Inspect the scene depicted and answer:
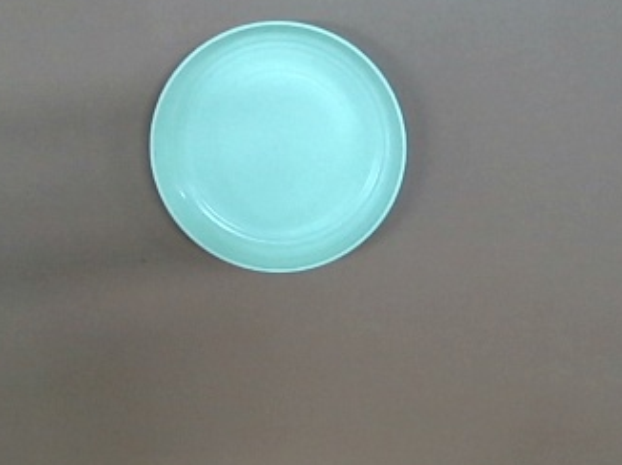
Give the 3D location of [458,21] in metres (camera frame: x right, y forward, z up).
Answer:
(0.115, 0.565, 0.164)

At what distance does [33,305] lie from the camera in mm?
629

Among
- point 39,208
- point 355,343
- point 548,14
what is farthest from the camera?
point 355,343

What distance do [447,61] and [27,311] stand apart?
40.7 cm

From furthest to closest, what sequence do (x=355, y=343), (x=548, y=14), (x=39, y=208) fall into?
1. (x=355, y=343)
2. (x=39, y=208)
3. (x=548, y=14)

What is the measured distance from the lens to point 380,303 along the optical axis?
2.081ft

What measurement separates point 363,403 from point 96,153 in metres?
0.317

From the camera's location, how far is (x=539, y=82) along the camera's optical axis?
58.0cm

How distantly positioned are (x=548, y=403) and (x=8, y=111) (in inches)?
20.72

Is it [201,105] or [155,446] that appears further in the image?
[155,446]

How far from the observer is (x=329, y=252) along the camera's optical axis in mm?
600

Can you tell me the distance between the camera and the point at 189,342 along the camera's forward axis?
64.2 centimetres

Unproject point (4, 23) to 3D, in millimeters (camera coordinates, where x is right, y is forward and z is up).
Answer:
(-234, 559, 160)

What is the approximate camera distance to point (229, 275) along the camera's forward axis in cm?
62.4

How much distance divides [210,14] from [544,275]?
351 millimetres

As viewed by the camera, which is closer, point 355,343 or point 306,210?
point 306,210

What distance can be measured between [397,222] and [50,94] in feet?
0.972

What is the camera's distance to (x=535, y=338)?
0.647m

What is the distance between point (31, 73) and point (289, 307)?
281 millimetres

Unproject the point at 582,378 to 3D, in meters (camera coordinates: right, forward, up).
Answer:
(0.244, 0.659, -0.131)

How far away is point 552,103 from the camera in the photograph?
1.920ft

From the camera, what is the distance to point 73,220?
60.7cm

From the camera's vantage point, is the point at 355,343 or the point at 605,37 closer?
the point at 605,37
